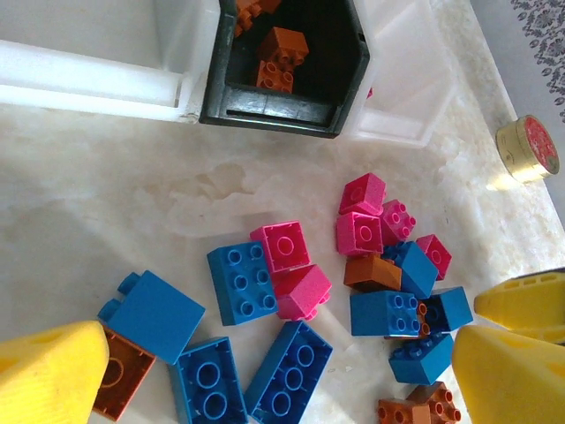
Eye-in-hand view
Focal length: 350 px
Q1. Wider than 2in? I mean the small blue brick at <385, 313>. True or false?
A1. False

Q2. what is distance of the small blue brick at <385, 313> to the camera
A2. 9.8in

Q3. What width must the gripper clear to close on the blue lego at <160, 318>?
A3. 1.5in

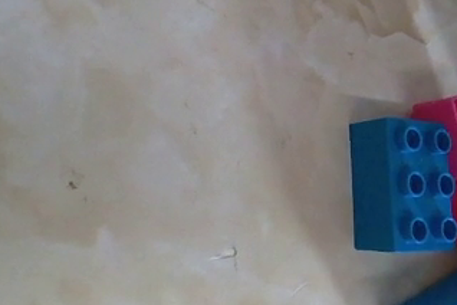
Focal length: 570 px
Q4. what is distance of the blue lego at <400, 154> to the camera
A4. 8.0in

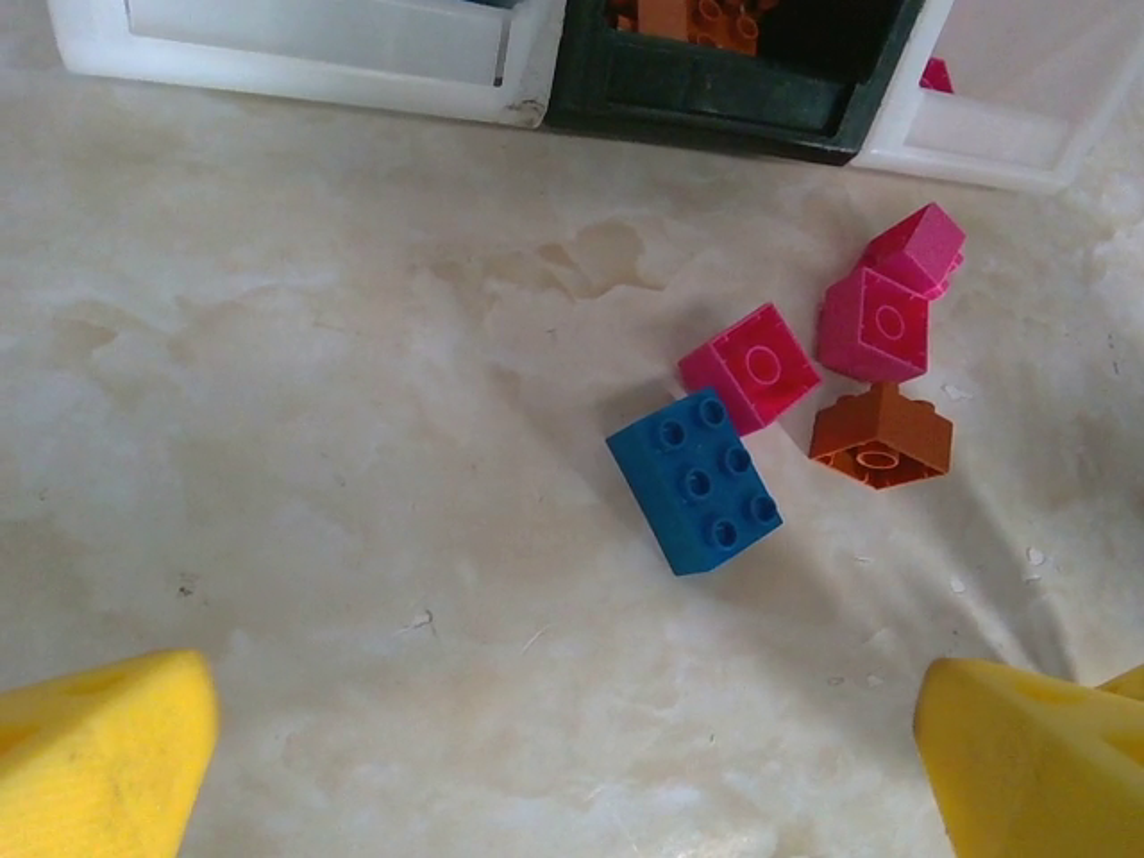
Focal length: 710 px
Q5. what is distance of the blue lego at <708, 508> to the camera
A5. 8.0in

